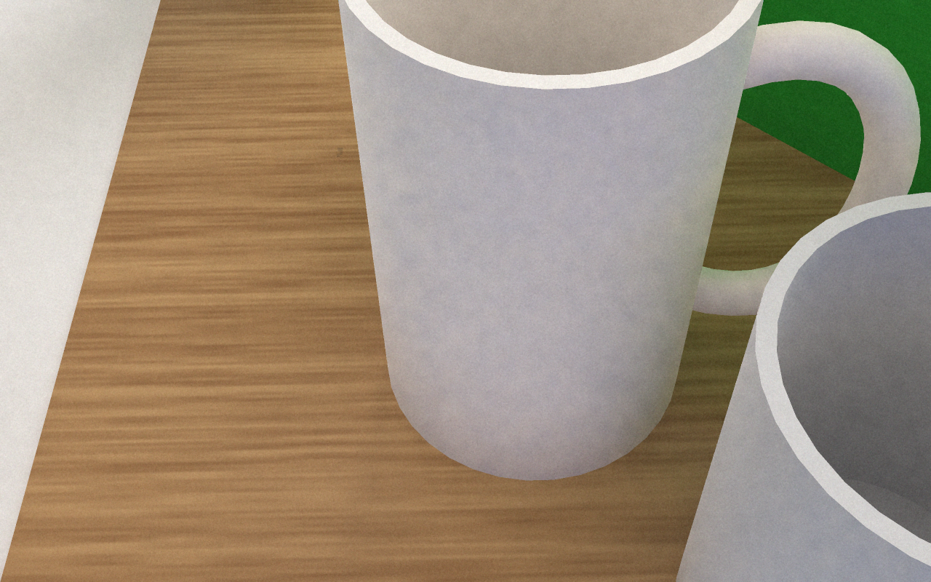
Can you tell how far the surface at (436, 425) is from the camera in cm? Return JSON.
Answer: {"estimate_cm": 23.8}
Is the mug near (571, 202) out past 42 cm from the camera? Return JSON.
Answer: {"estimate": false}
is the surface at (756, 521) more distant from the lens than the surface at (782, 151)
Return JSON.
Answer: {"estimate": false}
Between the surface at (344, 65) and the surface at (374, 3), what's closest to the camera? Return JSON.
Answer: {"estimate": "surface at (374, 3)"}
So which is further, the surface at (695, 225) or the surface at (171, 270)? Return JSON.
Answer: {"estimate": "surface at (171, 270)"}
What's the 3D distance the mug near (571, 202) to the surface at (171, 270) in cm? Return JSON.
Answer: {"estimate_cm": 14.5}
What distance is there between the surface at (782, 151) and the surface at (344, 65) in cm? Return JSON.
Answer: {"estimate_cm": 13.3}
